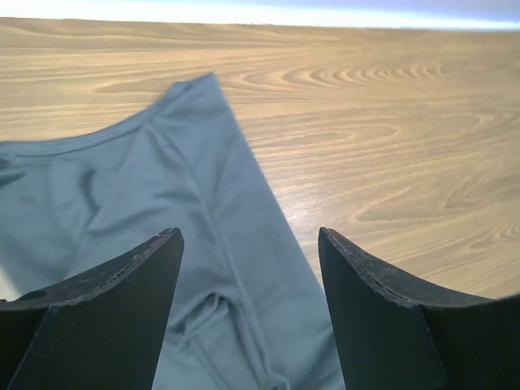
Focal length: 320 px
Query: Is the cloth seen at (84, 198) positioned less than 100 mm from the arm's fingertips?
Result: no
